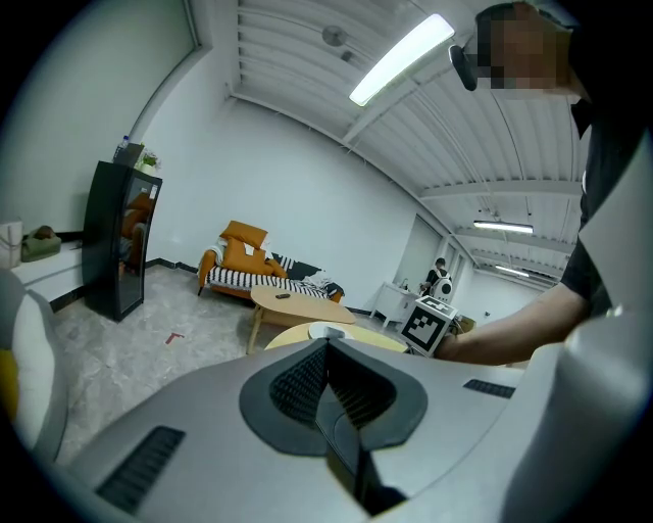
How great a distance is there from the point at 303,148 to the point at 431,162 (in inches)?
79.88

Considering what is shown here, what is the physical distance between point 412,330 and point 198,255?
8.378 feet

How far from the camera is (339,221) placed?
2509 millimetres

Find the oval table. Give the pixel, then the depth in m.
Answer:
[296,298], 1.393 m

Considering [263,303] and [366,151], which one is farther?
[366,151]

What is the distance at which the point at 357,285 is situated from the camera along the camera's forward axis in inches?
114.38

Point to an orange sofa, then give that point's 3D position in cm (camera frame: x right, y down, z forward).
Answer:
[245, 256], at (-93.4, -8.1, 168.6)

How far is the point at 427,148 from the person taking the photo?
168.4 cm

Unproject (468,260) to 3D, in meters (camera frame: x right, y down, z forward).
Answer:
(5.112, -0.103, 4.343)

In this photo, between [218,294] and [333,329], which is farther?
[218,294]

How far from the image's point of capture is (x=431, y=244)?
3.55m

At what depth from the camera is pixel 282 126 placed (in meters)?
1.85

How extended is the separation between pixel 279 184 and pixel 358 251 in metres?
1.74

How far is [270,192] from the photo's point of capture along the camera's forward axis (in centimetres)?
205.0

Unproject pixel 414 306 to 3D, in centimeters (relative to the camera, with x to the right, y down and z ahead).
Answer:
(14.0, 6.8, 21.8)

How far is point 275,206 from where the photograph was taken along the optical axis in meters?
2.12

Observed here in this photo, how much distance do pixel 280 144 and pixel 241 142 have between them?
22.50 inches

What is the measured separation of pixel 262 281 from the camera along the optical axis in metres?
1.70

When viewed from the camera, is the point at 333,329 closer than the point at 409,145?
Yes
